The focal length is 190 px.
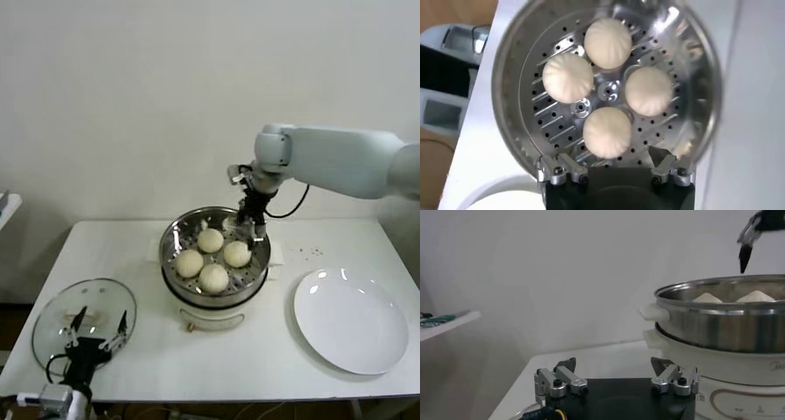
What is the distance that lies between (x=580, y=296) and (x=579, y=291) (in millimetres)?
21

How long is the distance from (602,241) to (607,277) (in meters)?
0.122

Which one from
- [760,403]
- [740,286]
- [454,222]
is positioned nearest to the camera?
[760,403]

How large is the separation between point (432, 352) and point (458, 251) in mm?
410

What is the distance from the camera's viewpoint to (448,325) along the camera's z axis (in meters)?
0.461

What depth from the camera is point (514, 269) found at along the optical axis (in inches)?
25.56

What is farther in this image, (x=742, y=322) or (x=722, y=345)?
(x=722, y=345)

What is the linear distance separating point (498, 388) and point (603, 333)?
0.495 meters

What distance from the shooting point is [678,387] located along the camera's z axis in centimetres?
15.1

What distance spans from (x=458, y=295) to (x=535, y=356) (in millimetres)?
347

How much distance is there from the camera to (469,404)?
30.61 inches

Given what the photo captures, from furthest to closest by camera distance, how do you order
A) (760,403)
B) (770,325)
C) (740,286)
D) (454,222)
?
(454,222) > (740,286) > (760,403) > (770,325)

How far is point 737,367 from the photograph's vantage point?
0.276 m

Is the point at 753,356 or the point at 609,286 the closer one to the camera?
the point at 753,356

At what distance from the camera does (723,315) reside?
26.3 centimetres

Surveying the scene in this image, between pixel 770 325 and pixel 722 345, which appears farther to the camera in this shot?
pixel 722 345

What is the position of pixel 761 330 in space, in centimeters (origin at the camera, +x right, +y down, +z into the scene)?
(20.9, 1.8, 24.6)

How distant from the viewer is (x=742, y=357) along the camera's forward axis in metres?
0.267

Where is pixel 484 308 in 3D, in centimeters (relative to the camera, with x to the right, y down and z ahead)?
(-43.8, -3.3, 68.1)

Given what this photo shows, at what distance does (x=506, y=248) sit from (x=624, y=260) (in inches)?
15.86

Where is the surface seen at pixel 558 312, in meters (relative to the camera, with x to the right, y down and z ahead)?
(-0.169, -0.014, 0.690)

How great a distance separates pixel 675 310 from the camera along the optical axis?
32.4 centimetres

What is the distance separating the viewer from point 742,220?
0.618 meters
